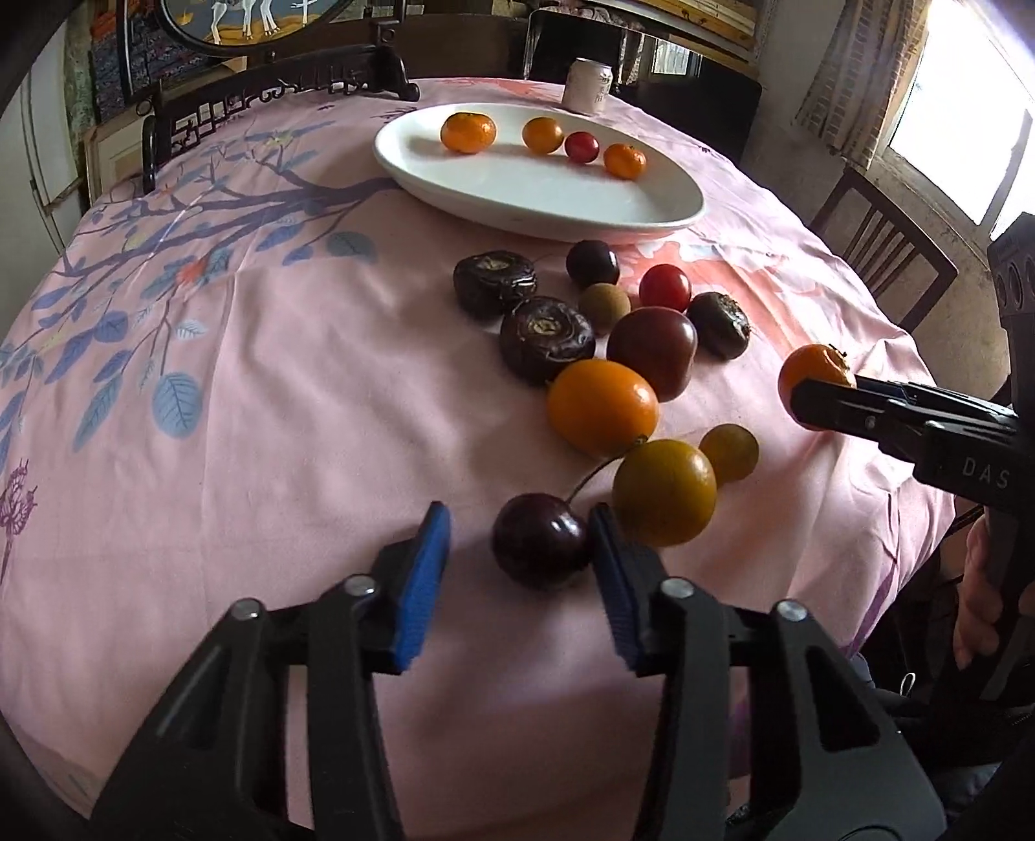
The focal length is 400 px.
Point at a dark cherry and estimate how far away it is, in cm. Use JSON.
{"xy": [541, 541], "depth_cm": 10.1}
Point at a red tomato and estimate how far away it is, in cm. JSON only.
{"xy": [663, 287], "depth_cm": 18.8}
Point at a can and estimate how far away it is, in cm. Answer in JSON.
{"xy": [587, 86], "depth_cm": 42.0}
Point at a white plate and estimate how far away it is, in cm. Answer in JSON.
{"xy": [508, 188], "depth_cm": 25.1}
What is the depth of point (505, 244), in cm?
21.7
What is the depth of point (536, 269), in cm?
20.8
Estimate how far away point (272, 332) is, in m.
0.16
